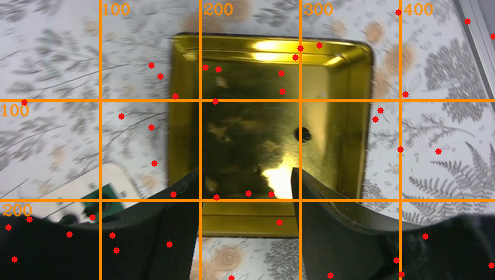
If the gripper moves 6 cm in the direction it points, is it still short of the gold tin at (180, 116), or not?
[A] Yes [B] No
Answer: A
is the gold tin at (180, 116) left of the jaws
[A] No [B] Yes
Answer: B
